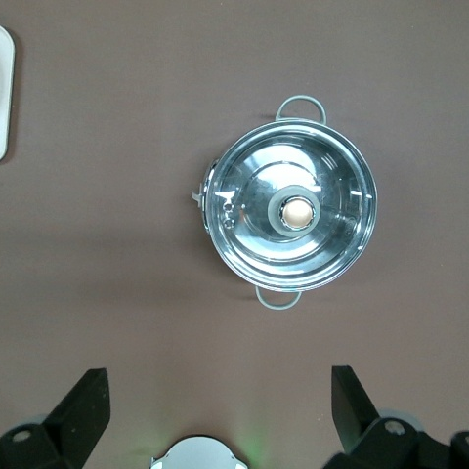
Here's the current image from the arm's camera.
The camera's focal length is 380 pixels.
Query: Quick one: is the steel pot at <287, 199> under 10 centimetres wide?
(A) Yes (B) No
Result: (B)
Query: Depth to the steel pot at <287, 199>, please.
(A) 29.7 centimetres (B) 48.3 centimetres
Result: (B)
